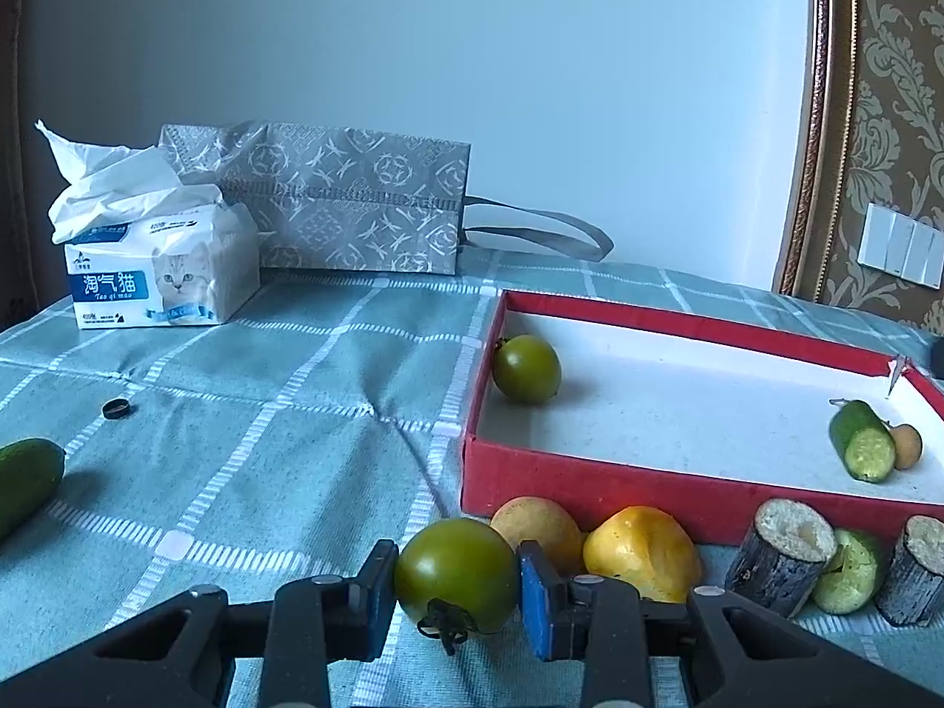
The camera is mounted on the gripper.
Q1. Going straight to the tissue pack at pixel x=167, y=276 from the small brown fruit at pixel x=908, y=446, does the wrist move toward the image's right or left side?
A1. left

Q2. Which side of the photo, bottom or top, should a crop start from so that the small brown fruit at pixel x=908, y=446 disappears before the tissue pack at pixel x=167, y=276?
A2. bottom

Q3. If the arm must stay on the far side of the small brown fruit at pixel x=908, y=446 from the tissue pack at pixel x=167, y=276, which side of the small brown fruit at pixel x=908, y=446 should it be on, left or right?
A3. right

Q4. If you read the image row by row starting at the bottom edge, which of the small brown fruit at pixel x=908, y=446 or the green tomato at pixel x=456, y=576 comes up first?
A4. the green tomato

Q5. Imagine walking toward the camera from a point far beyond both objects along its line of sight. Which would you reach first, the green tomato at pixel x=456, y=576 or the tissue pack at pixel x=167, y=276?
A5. the tissue pack

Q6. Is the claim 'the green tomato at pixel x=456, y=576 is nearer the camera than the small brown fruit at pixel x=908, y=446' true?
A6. yes

